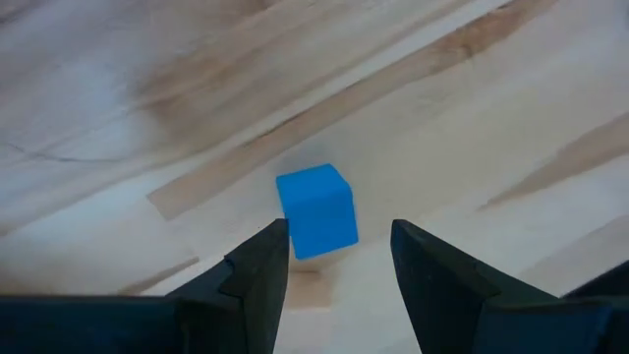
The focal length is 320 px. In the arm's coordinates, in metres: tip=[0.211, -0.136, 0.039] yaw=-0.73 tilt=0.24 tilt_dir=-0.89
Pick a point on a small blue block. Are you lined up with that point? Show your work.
Small blue block: at (315, 191)
Going straight down, the gripper lands at: (320, 192)
Offset right in the picture ≈ -0.002 m
Offset up in the picture ≈ 0.001 m
Picture right, in the arm's axes = (cos(yaw), sin(yaw)) = (cos(-0.73), sin(-0.73)) = (0.745, -0.667)
Picture up, in the arm's axes = (-sin(yaw), cos(yaw)) = (0.667, 0.745)
Move = offset right * picture right + offset up * picture up = -0.002 * (0.745, -0.667) + 0.001 * (0.667, 0.745) = (-0.001, 0.002) m
Goal = tip + move = (0.211, -0.136) + (-0.001, 0.002) = (0.210, -0.134) m
Length of the move = sqrt((-0.001)^2 + 0.002^2) = 0.002 m
Lined up (within 0.02 m)? 0.002 < 0.02, so yes
